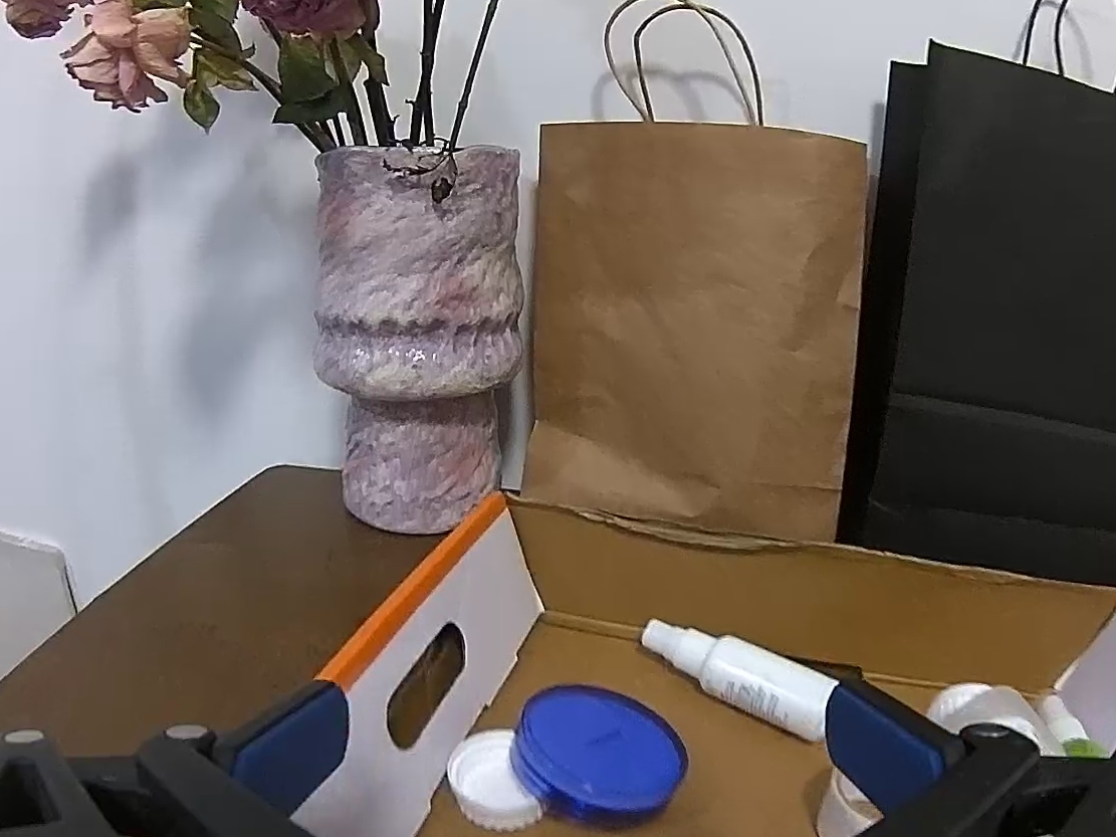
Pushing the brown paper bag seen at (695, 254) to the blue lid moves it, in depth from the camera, closer
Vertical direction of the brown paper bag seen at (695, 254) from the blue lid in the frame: up
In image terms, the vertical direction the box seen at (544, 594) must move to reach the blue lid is down.
